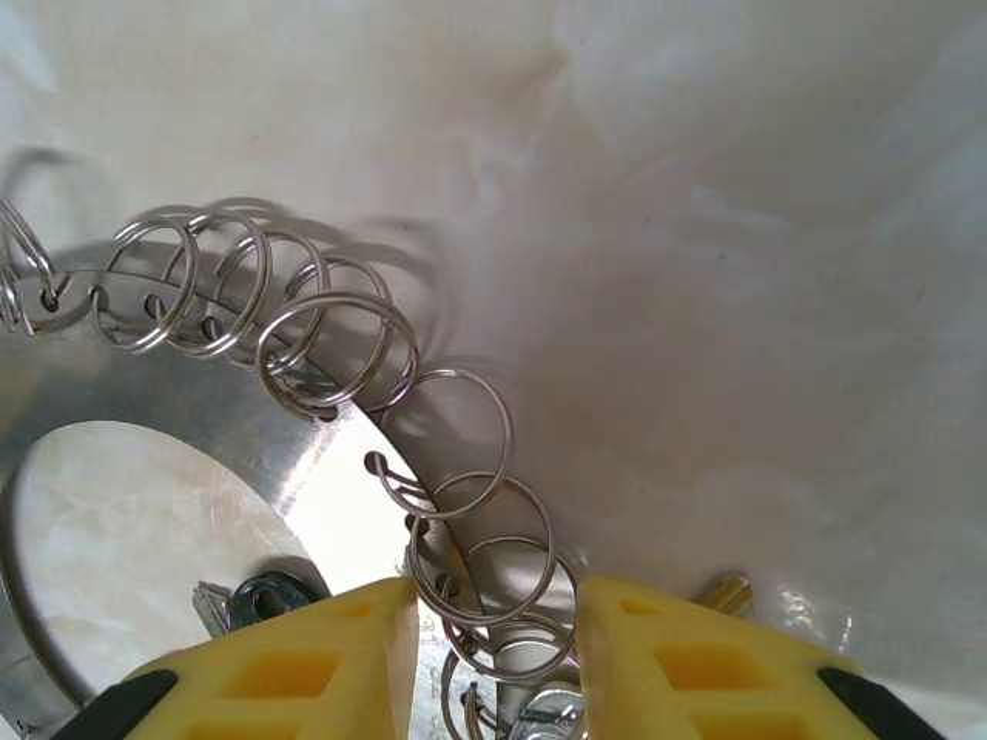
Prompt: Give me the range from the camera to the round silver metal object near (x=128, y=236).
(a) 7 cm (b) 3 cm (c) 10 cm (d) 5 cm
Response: (c)

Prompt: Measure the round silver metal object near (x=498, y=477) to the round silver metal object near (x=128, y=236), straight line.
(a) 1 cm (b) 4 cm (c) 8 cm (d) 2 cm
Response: (c)

